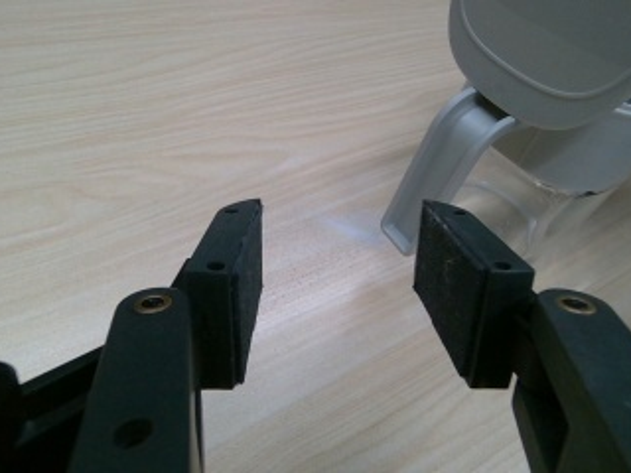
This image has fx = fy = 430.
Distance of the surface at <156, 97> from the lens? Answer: 276 millimeters from the camera.
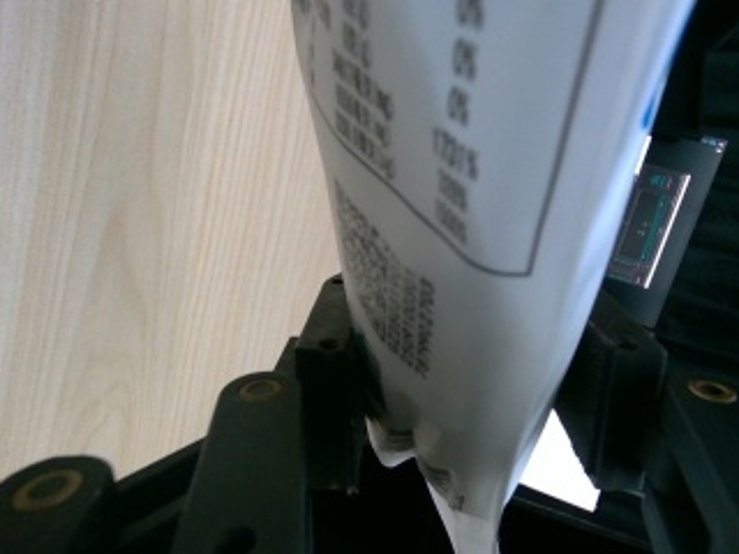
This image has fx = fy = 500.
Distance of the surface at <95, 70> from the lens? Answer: 169 millimeters from the camera.
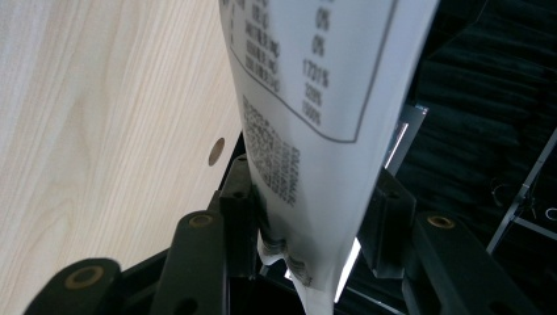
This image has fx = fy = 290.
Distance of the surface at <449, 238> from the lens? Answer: 64 millimeters from the camera.
